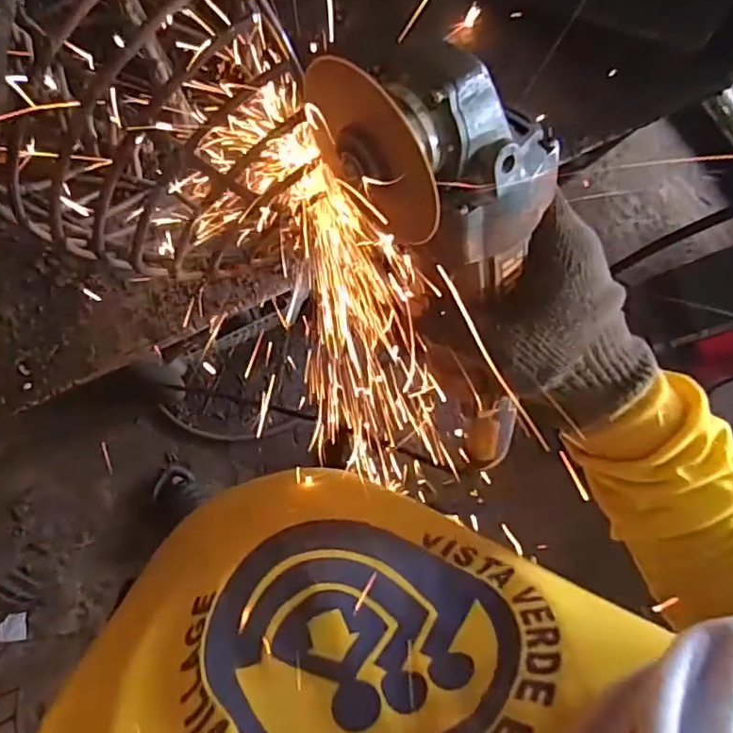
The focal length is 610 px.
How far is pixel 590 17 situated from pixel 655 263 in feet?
3.65

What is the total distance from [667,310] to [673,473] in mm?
1284

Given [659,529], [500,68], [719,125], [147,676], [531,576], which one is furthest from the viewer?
[719,125]

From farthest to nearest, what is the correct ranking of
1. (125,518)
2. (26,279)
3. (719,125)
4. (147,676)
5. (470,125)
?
(719,125) → (125,518) → (26,279) → (147,676) → (470,125)

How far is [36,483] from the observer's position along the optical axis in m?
1.22

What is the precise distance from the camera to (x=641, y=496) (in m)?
0.35

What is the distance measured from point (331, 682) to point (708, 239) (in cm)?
157.2

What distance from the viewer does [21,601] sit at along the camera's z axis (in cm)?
116.0

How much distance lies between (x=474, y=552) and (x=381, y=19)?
1.416 ft

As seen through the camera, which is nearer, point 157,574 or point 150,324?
point 157,574

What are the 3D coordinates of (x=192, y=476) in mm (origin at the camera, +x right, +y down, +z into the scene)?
(-365, 230, 1259)

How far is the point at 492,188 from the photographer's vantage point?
10.09 inches

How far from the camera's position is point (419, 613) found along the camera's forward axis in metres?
0.30

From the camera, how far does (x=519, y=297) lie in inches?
12.45

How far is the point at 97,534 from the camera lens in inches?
48.08

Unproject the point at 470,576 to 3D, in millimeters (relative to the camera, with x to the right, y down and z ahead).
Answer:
(52, 107, 324)

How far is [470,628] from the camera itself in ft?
0.96

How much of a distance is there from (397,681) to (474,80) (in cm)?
24.7

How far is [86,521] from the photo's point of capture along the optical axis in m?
1.22

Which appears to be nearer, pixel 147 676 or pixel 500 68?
pixel 147 676

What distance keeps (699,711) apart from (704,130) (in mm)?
1719

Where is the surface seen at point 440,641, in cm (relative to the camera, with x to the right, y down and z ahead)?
(3.2, 12.4, 28.8)

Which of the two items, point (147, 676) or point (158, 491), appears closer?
point (147, 676)
